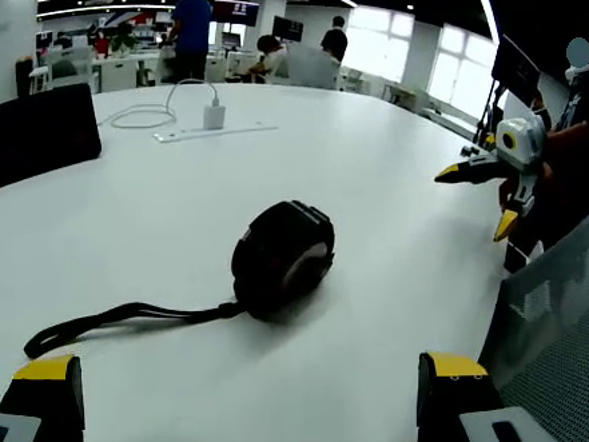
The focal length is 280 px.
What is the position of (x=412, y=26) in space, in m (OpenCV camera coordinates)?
(2.532, -3.928, 4.446)

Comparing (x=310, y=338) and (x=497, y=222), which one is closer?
(x=310, y=338)

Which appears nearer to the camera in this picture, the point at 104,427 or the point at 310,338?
the point at 104,427

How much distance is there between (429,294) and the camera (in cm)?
29.1

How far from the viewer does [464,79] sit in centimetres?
413.7

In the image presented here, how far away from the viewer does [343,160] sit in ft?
1.87

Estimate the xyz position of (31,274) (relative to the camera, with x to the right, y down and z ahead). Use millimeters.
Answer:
(-249, 52, 181)

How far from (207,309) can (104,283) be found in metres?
0.10

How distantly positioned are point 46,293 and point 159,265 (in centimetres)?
11.7

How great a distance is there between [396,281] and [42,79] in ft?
11.43

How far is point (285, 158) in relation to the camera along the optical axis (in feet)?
1.69

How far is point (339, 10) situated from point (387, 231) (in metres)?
7.17

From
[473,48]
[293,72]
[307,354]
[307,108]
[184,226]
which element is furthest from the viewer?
[473,48]

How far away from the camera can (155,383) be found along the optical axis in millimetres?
154

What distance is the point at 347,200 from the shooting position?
16.79 inches

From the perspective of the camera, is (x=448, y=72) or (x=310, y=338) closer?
(x=310, y=338)

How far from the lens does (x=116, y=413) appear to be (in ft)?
0.41

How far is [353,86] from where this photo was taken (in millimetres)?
5381

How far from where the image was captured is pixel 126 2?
13.475 feet

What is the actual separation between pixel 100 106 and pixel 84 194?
528mm

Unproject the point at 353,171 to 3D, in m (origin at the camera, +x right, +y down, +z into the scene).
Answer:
(0.114, -0.094, 0.534)

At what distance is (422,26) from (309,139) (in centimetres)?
582.2

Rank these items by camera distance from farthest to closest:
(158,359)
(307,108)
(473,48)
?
(473,48), (307,108), (158,359)
